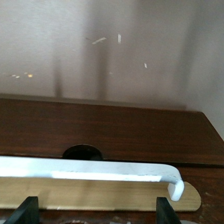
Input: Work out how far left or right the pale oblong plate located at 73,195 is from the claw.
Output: Something like 0.8in to the left.
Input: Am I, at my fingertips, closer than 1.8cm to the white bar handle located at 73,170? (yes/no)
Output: No.
